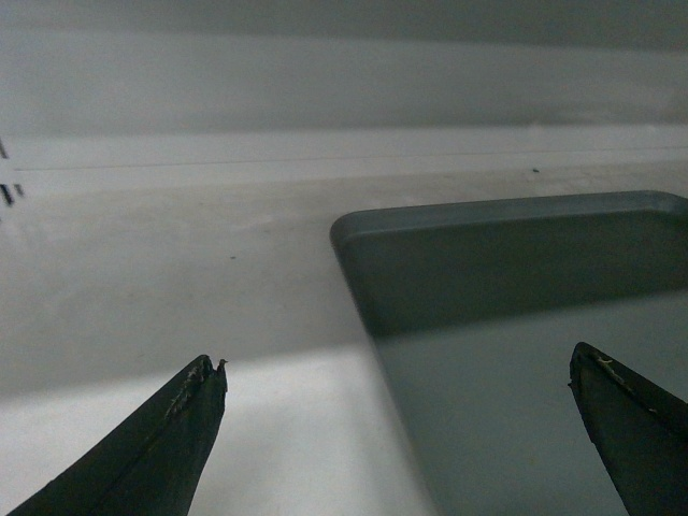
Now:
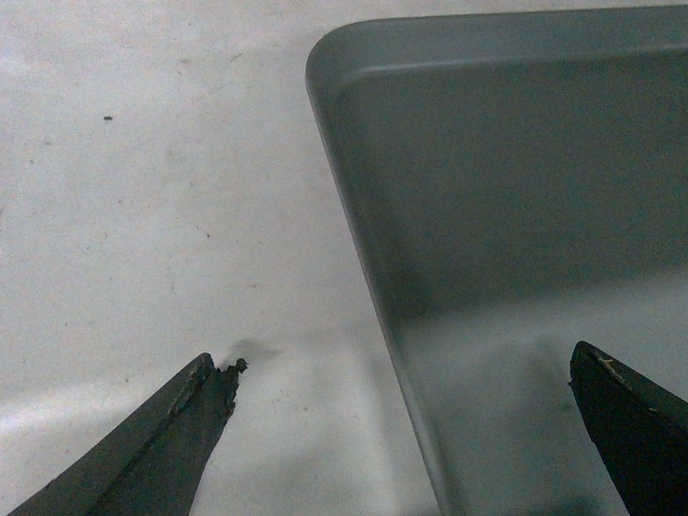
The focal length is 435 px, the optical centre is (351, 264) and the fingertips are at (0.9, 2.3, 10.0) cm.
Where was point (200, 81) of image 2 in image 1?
[275, 240]
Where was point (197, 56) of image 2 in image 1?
[272, 229]
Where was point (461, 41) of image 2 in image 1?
[409, 218]
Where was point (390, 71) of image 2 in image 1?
[370, 233]
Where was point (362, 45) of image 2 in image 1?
[356, 222]
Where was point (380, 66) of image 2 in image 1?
[364, 231]
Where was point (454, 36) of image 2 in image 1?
[405, 216]
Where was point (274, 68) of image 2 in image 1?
[312, 233]
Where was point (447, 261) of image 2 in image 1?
[399, 314]
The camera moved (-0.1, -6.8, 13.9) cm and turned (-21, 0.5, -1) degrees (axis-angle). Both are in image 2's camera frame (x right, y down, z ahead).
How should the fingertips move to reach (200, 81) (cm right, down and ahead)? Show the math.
In image 1: (275, 240)
Lens distortion: small
With the camera's turn undone = (275, 240) rotated by (21, -0.5, 1) degrees = (266, 67)
Disparity in x = 266 − 200 = 66 px
Pixels from centre = 266 − 351 = -85 px
Depth = (focal length × move right − pixels from centre × move ahead) / disparity = (435 × (-0.1) − (-85) × 13.9) / 66 = (-43.5 − (-1181.5)) / 66 = 1138 / 66 = 17.2 cm
Right of the camera = (x − centre x) × depth / focal length = (200 − 351) × 17.2 / 435 = -6.0 cm
Down from the camera = (y − centre y) × depth / focal length = (81 − 264) × 17.2 / 435 = -7.2 cm
From the fingertips = (right, down, depth) − fingertips = (-6.0, -7.2, 17.2) − (0.9, 2.3, 10.0) = (-6.9, -9.5, 7.2) cm
Between the fingers? no
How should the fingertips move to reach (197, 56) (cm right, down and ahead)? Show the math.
In image 1: (272, 229)
Lens distortion: small
With the camera's turn undone = (272, 229) rotated by (21, -0.5, 1) degrees = (262, 54)
Disparity in x = 262 − 197 = 65 px
Pixels from centre = 262 − 351 = -89 px
Depth = (focal length × move right − pixels from centre × move ahead) / disparity = (435 × (-0.1) − (-89) × 13.9) / 65 = (-43.5 − (-1237.1)) / 65 = 1193.6 / 65 = 18.4 cm
Right of the camera = (x − centre x) × depth / focal length = (197 − 351) × 18.4 / 435 = -6.5 cm
Down from the camera = (y − centre y) × depth / focal length = (56 − 264) × 18.4 / 435 = -8.8 cm
From the fingertips = (right, down, depth) − fingertips = (-6.5, -8.8, 18.4) − (0.9, 2.3, 10.0) = (-7.4, -11.1, 8.4) cm
Between the fingers? no
